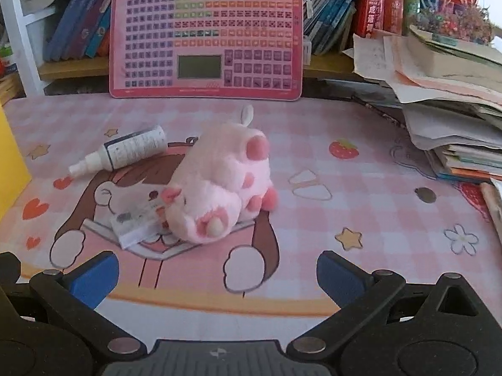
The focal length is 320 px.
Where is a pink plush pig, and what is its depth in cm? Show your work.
Location: (220, 184)
Edge pixels: (164, 210), (268, 152)
Apparent size = √((268 - 164)² + (210 - 152)²) = 119 px
Real size ≈ 9.5 cm
Depth = focal length · real size / apparent size = 320 · 9.5 / 119 = 25.5 cm
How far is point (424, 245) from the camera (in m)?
0.24
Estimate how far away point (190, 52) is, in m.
0.47
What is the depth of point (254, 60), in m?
0.46
